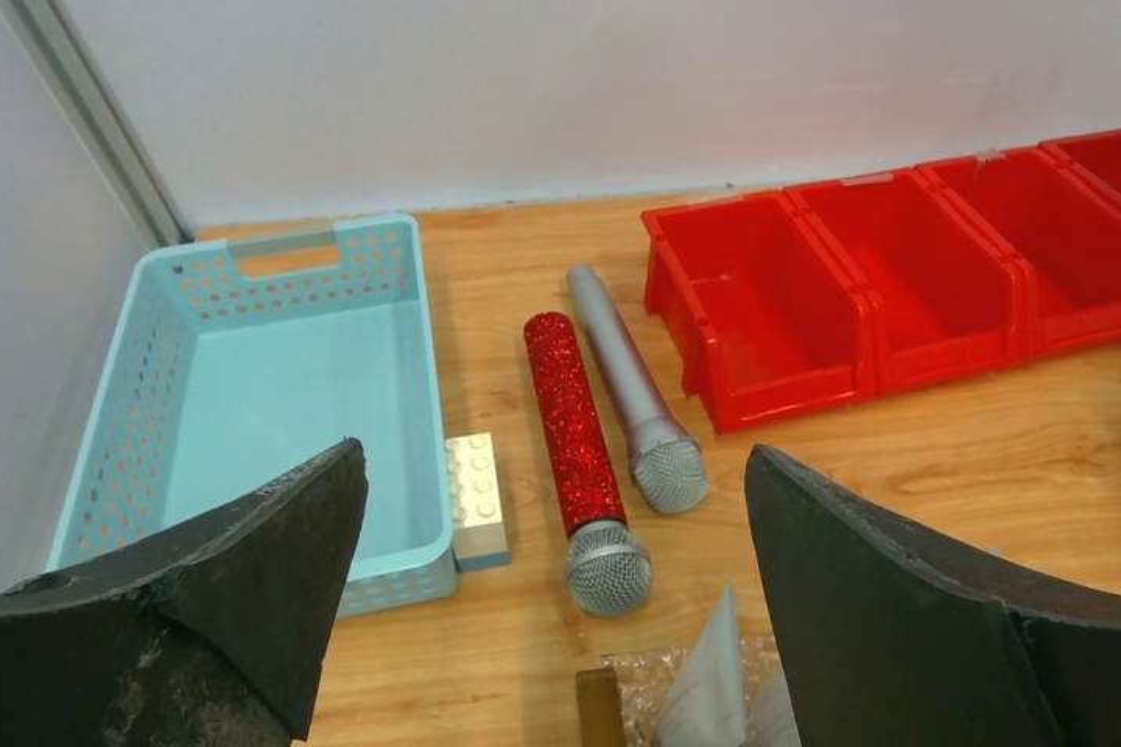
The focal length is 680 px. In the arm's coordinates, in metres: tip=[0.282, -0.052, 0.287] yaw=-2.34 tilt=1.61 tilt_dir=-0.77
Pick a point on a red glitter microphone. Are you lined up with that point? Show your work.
Red glitter microphone: at (606, 553)
Going straight down, the gripper lands at: (572, 713)
Gap right in the picture ≈ 0.020 m
Gap up in the picture ≈ 0.090 m
Picture right, in the arm's axes = (cos(yaw), sin(yaw)) = (cos(-2.34), sin(-2.34)) = (-0.696, -0.718)
Picture up, in the arm's axes = (-sin(yaw), cos(yaw)) = (0.718, -0.696)
Move = gap right × picture right + gap up × picture up = 0.020 × (-0.696, -0.718) + 0.090 × (0.718, -0.696) = (0.051, -0.077) m
Goal = tip + move = (0.282, -0.052) + (0.051, -0.077) = (0.333, -0.129) m
Distance to move = √(0.051² + (-0.077)²) = 0.092 m
Lined up (within 0.02 m)? 0.092 ≥ 0.02, so no
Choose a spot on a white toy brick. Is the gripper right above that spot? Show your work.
White toy brick: at (474, 478)
Going straight down, the gripper lands at: (572, 713)
Gap right in the picture ≈ -0.058 m
Gap up in the picture ≈ 0.135 m
Picture right, in the arm's axes = (cos(yaw), sin(yaw)) = (cos(-2.34), sin(-2.34)) = (-0.696, -0.718)
Picture up, in the arm's axes = (-sin(yaw), cos(yaw)) = (0.718, -0.696)
Move = gap right × picture right + gap up × picture up = -0.058 × (-0.696, -0.718) + 0.135 × (0.718, -0.696) = (0.137, -0.052) m
Goal = tip + move = (0.282, -0.052) + (0.137, -0.052) = (0.419, -0.104) m
Distance to move = √(0.137² + (-0.052)²) = 0.147 m
Lined up (within 0.02 m)? 0.147 ≥ 0.02, so no
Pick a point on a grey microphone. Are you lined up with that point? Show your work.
Grey microphone: at (671, 473)
Going straight down, the gripper lands at: (572, 713)
Gap right in the picture ≈ 0.063 m
Gap up in the picture ≈ 0.147 m
Picture right, in the arm's axes = (cos(yaw), sin(yaw)) = (cos(-2.34), sin(-2.34)) = (-0.696, -0.718)
Picture up, in the arm's axes = (-sin(yaw), cos(yaw)) = (0.718, -0.696)
Move = gap right × picture right + gap up × picture up = 0.063 × (-0.696, -0.718) + 0.147 × (0.718, -0.696) = (0.062, -0.148) m
Goal = tip + move = (0.282, -0.052) + (0.062, -0.148) = (0.344, -0.200) m
Distance to move = √(0.062² + (-0.148)²) = 0.160 m
Lined up (within 0.02 m)? 0.160 ≥ 0.02, so no
